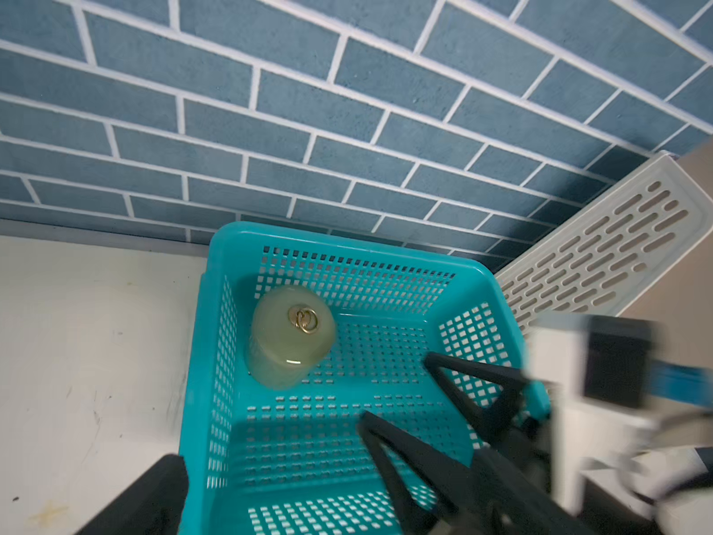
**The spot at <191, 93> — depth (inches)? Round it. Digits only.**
10

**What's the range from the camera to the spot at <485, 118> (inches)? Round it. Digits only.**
13

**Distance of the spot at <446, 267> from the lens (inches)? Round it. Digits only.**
16

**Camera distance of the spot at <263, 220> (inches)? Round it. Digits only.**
15

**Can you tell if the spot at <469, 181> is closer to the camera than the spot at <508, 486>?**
No

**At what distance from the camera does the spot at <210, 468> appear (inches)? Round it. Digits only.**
8

